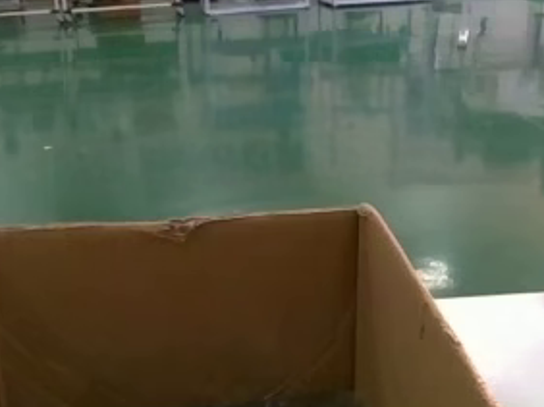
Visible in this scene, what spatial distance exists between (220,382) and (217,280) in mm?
73

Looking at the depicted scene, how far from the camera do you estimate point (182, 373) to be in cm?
48.3

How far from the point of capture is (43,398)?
480mm

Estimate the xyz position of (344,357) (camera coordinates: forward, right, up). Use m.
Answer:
(0.493, 0.044, -0.096)

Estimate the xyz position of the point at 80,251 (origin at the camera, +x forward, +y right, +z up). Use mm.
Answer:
(443, -114, -29)

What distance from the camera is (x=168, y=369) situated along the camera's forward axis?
0.481 meters

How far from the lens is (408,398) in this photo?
39.3cm

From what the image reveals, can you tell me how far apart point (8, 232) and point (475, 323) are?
0.379 m

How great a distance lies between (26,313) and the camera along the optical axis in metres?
0.457

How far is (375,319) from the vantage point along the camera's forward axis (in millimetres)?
439

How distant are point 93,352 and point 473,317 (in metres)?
0.318

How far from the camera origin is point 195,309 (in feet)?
1.530

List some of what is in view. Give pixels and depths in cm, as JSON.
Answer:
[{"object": "box", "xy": [170, 330], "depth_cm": 47.1}]

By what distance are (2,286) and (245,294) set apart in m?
0.148

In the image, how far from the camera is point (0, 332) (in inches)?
18.18
